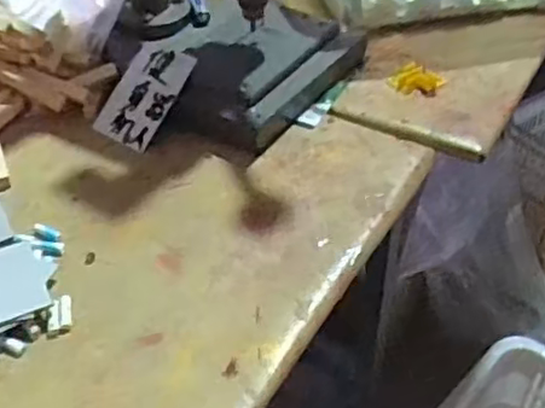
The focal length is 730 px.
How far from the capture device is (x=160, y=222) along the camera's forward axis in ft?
1.657

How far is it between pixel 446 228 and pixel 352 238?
2.027 feet

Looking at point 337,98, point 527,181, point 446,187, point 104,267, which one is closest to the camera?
point 104,267

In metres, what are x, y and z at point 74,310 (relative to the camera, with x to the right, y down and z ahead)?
(-0.121, 0.065, 0.448)

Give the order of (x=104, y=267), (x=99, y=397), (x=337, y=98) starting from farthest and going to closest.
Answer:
(x=337, y=98) → (x=104, y=267) → (x=99, y=397)

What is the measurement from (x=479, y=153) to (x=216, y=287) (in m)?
0.226

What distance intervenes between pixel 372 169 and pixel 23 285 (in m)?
0.254

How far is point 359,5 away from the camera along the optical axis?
0.660 metres

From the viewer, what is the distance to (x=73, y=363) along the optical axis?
42.2 centimetres

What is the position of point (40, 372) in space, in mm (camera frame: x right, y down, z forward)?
(-131, 95, 417)

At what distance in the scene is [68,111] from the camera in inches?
23.11

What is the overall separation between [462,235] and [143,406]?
76.7 cm

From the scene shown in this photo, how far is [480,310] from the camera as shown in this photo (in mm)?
1135

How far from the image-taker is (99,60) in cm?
62.0

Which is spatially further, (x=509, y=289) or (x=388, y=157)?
(x=509, y=289)

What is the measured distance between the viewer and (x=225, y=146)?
55.2cm

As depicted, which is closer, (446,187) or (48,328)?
(48,328)

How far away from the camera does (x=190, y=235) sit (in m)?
0.497

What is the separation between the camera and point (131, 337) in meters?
0.436

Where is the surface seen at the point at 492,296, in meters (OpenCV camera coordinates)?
(0.348, 0.146, 1.140)

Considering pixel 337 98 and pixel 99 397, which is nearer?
pixel 99 397

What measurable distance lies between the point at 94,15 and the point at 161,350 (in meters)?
0.331

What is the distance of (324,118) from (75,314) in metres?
0.251
